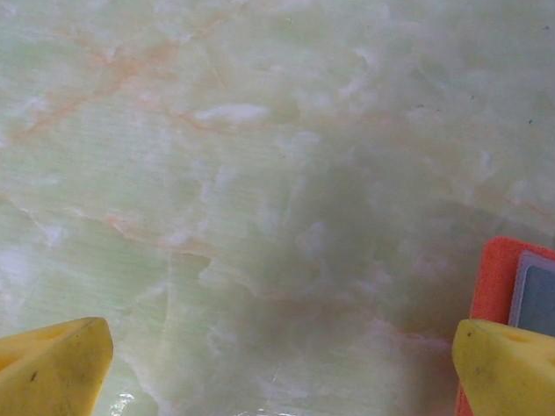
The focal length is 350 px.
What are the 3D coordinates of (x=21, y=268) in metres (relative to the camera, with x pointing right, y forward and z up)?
(-0.099, 0.132, -0.024)

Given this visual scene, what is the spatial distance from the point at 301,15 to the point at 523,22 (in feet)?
0.34

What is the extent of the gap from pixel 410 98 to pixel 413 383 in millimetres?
119

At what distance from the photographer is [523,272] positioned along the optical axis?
4.40 inches

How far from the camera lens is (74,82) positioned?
5.60 inches

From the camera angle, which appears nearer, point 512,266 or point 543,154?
point 512,266

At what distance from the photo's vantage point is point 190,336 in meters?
0.13

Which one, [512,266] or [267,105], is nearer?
[512,266]

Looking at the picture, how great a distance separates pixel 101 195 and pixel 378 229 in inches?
4.45

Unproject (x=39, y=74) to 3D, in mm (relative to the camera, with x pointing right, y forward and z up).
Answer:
(-99, 142, 56)

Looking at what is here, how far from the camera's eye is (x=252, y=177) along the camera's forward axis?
14.2cm

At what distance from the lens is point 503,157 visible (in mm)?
151

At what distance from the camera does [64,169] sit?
0.451ft

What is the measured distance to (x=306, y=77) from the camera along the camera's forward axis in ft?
0.49

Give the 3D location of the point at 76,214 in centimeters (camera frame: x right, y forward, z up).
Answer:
(-8.0, 13.6, -0.3)

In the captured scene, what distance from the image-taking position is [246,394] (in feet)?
0.43

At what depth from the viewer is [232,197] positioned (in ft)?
0.46

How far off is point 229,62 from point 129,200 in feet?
0.23

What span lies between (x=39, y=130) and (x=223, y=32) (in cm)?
8.7
